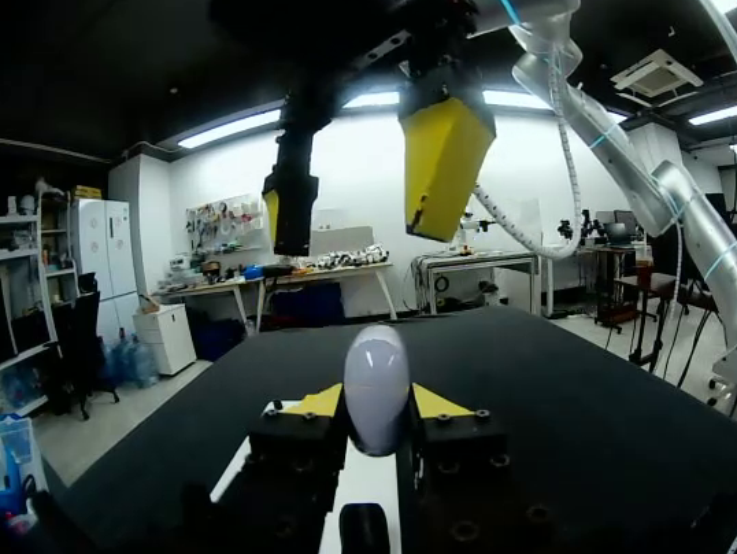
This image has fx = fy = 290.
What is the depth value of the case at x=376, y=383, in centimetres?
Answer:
8.8
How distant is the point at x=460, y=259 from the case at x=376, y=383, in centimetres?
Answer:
227.4
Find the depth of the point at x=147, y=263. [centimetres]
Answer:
273.4
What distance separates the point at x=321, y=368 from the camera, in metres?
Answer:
0.462
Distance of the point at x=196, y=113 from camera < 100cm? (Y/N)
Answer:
N
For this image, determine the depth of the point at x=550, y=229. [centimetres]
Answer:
289.5
